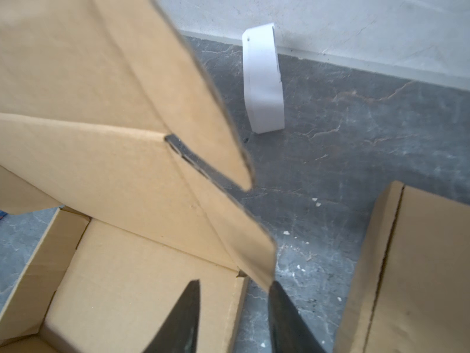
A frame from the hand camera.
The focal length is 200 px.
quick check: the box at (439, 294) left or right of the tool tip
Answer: right
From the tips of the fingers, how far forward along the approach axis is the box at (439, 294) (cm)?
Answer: 3.4
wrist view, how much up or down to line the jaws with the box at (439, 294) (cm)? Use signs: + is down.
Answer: 5.6
